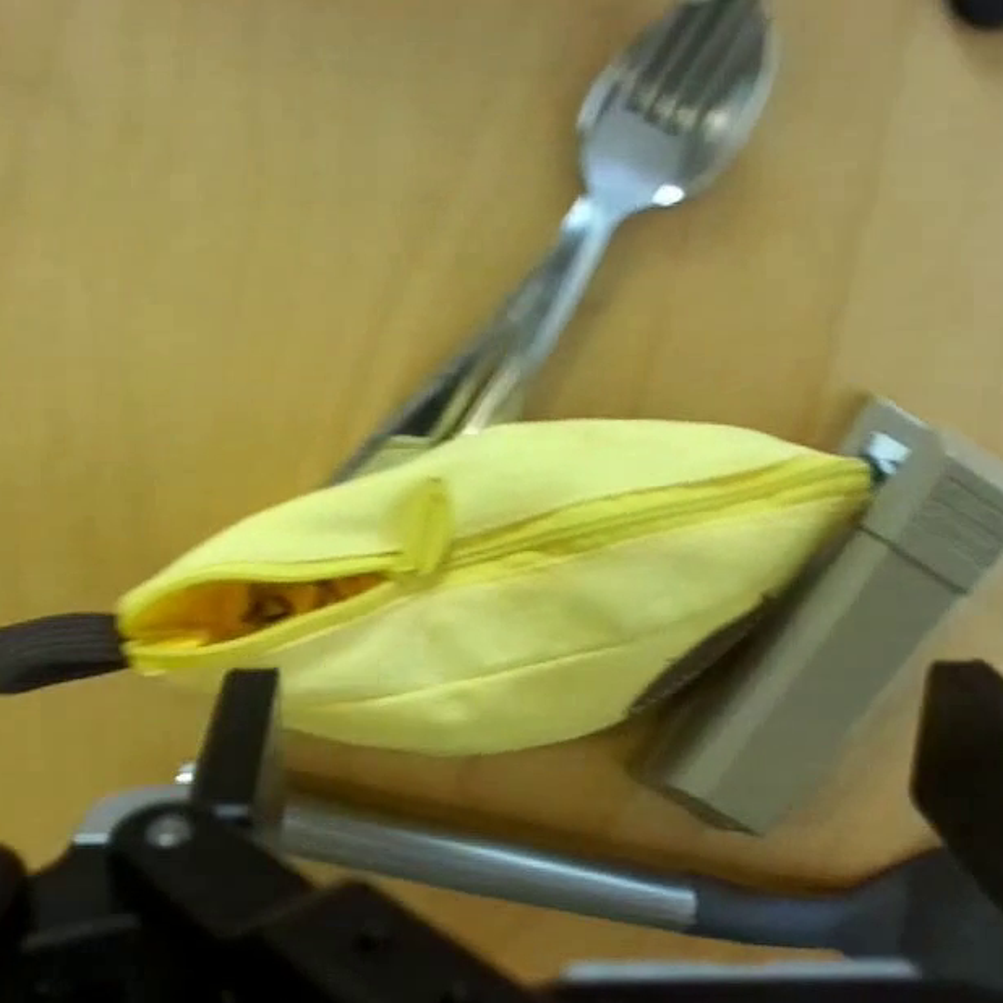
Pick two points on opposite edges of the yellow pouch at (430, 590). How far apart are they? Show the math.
True size ≈ 8.2 cm
Endpoints: (385, 468), (490, 753)
Size in the image = √((490 − 385)² + (753 − 468)²) = 304 px
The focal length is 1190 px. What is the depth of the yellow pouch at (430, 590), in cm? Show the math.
Depth = focal length × true size / size in the image = 1190 × 8.2 / 304 = 32.1 cm
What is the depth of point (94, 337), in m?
0.346
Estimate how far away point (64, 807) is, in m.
0.367
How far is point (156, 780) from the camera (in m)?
0.368
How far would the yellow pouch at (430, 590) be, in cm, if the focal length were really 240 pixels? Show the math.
Depth = focal length × true size / size in the image = 240 × 8.2 / 304 = 6.5 cm
